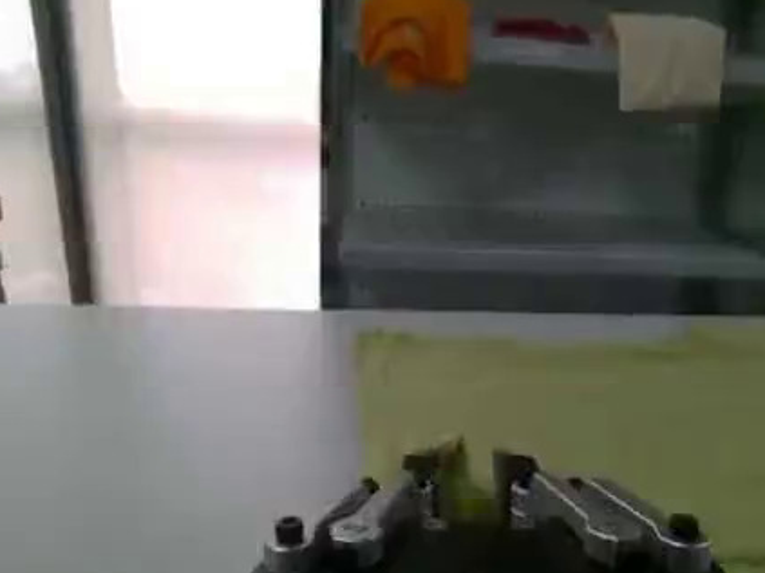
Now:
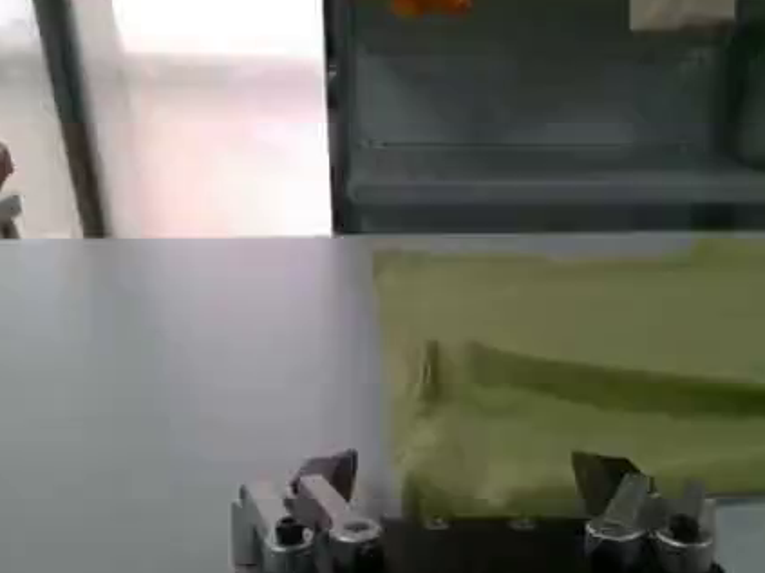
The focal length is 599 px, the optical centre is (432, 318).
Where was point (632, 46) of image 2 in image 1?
[622, 121]
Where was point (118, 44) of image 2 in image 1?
[119, 96]
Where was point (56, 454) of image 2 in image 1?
[13, 562]
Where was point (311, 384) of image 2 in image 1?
[293, 481]
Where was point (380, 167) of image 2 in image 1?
[372, 227]
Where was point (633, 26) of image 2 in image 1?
[623, 106]
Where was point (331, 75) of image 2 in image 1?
[326, 139]
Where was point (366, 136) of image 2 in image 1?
[359, 197]
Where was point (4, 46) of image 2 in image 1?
[6, 91]
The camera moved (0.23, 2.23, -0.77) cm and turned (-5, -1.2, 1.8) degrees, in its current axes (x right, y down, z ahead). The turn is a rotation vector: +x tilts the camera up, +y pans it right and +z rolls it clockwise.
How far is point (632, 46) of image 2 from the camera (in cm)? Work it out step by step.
In image 1: (622, 121)
Lens distortion: small
With the camera's turn undone = (622, 121) rotated by (5, 1.2, -1.8) degrees = (635, 53)
Shift in y = 53 - 46 = 7 px, too small to triangulate
Estimated depth ≈ 137.5 cm
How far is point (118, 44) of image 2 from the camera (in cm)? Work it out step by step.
In image 1: (119, 96)
Lens distortion: small
With the camera's turn undone = (119, 96) rotated by (5, 1.2, -1.8) degrees = (116, 47)
Shift in y = 47 - 44 = 3 px, too small to triangulate
Estimated depth ≈ 148.0 cm
